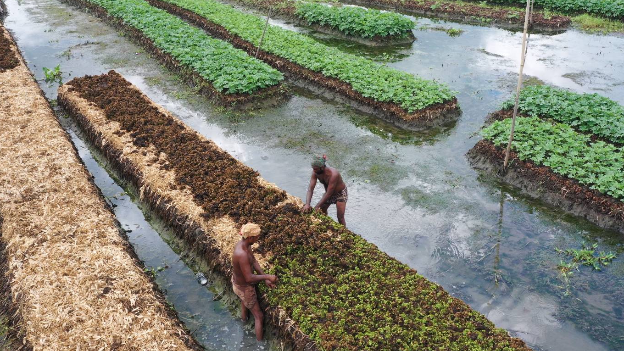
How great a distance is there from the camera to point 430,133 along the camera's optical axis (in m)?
12.8

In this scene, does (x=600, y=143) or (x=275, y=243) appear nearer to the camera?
(x=275, y=243)

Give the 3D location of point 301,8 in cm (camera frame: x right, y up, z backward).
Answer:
(-55, 893, -2371)

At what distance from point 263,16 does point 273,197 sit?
18.9 meters

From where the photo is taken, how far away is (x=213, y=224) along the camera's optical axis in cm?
846

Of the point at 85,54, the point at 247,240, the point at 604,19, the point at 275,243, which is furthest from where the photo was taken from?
the point at 604,19

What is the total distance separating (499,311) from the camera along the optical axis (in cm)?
739

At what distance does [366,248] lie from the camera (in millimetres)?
7686

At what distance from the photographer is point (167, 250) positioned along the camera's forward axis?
8907 millimetres

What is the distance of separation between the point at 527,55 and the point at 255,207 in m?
15.5

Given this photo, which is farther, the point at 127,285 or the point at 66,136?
the point at 66,136

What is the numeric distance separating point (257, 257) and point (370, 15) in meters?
16.2

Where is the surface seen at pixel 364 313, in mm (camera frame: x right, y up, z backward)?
(748, -1952, -6418)

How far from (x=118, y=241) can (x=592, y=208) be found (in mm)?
9427

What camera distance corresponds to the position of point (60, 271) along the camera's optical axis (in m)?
7.44

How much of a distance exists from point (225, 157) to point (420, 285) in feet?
18.1

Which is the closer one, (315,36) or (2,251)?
(2,251)

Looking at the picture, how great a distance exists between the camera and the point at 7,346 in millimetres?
6657

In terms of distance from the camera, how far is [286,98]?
49.3 ft

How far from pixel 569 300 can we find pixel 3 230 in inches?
401

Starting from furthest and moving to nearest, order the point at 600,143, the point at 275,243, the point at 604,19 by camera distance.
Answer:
the point at 604,19 > the point at 600,143 > the point at 275,243

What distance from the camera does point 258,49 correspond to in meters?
17.0

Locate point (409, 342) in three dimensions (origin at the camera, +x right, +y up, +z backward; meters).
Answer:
(1.30, -2.22, -5.99)
